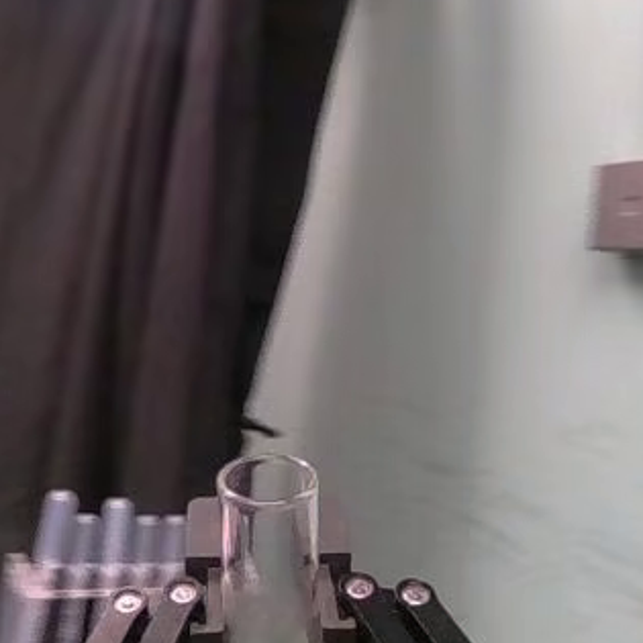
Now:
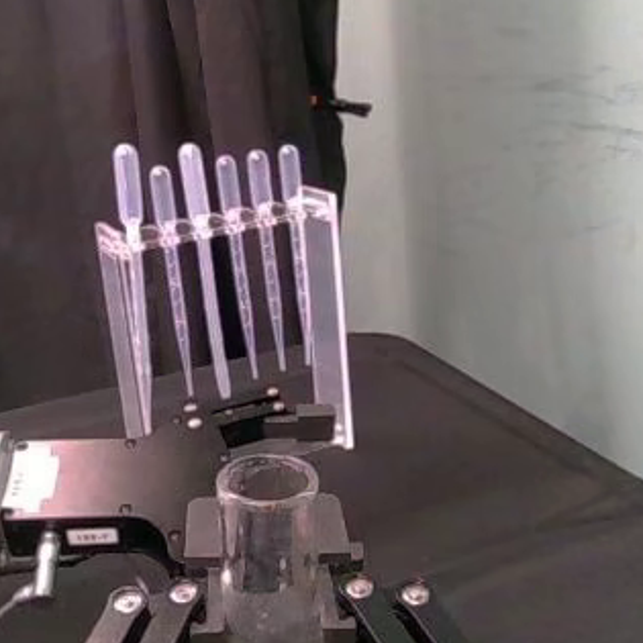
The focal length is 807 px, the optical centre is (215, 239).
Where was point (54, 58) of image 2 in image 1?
[0, 313]
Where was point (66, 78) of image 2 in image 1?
[5, 335]
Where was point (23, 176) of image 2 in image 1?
out of view
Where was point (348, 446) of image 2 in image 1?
out of view
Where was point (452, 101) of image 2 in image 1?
[352, 450]
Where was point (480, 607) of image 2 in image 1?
out of view
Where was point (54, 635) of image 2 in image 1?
out of view
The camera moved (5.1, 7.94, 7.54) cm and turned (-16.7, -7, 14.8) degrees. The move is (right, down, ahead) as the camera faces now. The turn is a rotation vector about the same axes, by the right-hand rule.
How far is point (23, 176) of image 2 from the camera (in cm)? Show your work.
Match in image 1: out of view, so can't triangulate
Depth: about 122.0 cm
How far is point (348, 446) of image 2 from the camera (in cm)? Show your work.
Match in image 1: out of view, so can't triangulate
Depth: about 60.5 cm
